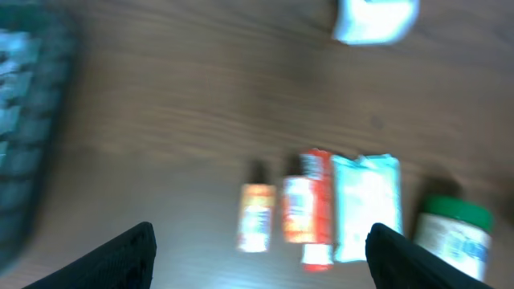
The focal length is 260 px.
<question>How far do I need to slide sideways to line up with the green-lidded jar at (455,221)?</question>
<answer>0.226 metres right</answer>
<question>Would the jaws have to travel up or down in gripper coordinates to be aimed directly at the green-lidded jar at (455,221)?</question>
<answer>down</answer>
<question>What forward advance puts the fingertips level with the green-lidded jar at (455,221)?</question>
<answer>roughly 0.158 metres</answer>
